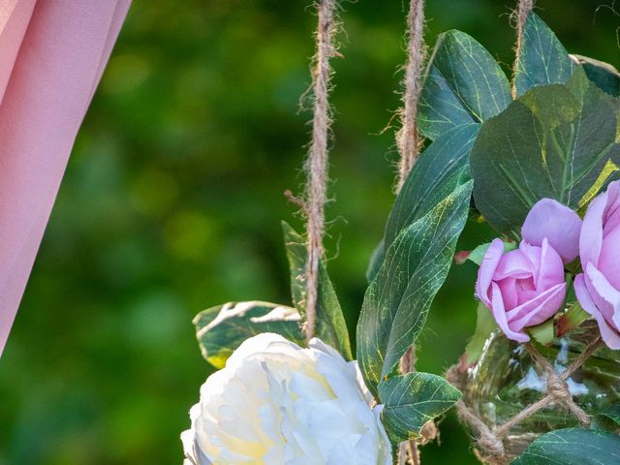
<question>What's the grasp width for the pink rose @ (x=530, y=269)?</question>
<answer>around 3.1 centimetres</answer>
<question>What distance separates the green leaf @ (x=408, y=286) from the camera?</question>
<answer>around 47.9 centimetres</answer>
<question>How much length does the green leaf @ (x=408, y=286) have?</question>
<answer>around 8.0 centimetres</answer>
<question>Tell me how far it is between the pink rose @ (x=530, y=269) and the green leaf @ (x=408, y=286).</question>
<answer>around 4.4 centimetres</answer>
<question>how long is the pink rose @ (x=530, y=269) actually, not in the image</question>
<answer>around 5.0 centimetres</answer>
